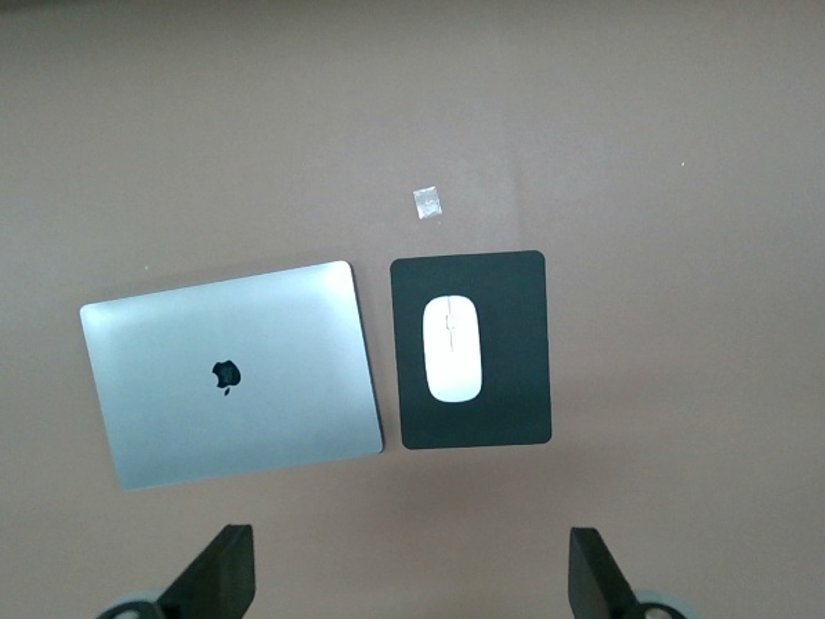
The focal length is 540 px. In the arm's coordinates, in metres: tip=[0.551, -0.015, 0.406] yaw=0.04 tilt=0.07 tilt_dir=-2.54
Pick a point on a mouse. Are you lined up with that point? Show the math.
Mouse: at (452, 348)
Going straight down, the gripper lands at: (459, 346)
Offset right in the picture ≈ -0.008 m
Offset up in the picture ≈ -0.002 m
Picture right, in the arm's axes = (cos(yaw), sin(yaw)) = (cos(0.04), sin(0.04)) = (0.999, 0.040)
Picture up, in the arm's axes = (-sin(yaw), cos(yaw)) = (-0.040, 0.999)
Move = offset right · picture right + offset up · picture up = -0.008 · (0.999, 0.040) + (-0.002) · (-0.040, 0.999) = (-0.008, -0.002) m
Target = tip + move = (0.551, -0.015) + (-0.008, -0.002) = (0.543, -0.017) m
Length of the move = √((-0.008)² + (-0.002)²) = 0.008 m
Lined up (within 0.02 m)? 0.008 < 0.02, so yes
